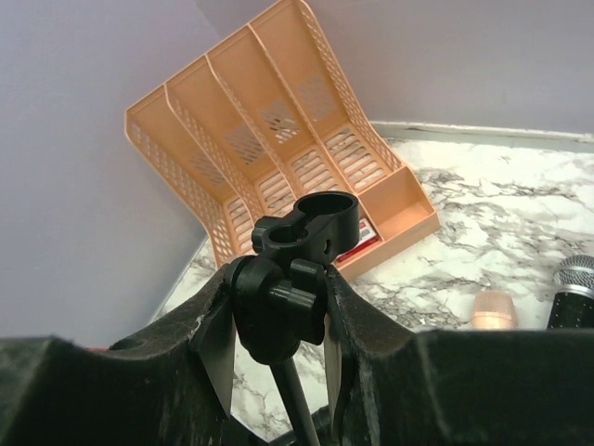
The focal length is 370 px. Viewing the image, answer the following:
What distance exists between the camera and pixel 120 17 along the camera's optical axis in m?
0.58

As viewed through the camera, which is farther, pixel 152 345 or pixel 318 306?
pixel 318 306

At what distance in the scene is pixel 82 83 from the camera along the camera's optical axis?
564mm

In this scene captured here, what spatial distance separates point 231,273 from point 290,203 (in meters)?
0.58

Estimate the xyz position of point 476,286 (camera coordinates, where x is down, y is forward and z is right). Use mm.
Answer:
(79, 468, 229)

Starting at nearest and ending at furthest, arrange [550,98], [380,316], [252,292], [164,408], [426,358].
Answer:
1. [426,358]
2. [164,408]
3. [380,316]
4. [252,292]
5. [550,98]

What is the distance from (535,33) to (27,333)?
33.36 inches

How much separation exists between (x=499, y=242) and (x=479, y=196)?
0.08 meters

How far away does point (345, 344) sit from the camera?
7.3 cm

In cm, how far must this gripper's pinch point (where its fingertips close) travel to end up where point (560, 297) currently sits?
38.2

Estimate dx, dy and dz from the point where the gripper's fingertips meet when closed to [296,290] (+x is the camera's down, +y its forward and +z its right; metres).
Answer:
(0.002, -0.029, 0.005)

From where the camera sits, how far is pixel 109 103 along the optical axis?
602mm

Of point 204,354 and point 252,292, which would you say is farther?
point 252,292

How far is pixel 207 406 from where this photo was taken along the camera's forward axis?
70 millimetres

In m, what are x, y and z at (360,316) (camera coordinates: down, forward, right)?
(0.022, 0.090, 0.015)

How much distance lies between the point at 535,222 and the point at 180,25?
26.39 inches

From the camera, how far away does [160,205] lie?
0.71 metres

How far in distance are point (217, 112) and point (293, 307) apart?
0.57m

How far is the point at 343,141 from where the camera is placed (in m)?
0.72

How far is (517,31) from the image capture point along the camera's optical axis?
0.45 meters

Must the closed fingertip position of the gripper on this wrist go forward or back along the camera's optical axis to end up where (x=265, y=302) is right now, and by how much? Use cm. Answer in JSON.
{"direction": "back", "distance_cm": 2.8}

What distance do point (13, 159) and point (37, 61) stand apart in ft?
0.47

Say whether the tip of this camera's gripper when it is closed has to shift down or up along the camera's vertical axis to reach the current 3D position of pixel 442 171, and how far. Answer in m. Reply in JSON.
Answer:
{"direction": "up", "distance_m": 0.107}

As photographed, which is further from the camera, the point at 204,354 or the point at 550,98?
the point at 550,98

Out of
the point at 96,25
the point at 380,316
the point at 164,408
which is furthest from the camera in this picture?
the point at 96,25

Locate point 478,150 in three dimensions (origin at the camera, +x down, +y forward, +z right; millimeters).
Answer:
(-119, 577, 285)

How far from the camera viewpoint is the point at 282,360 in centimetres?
13.4
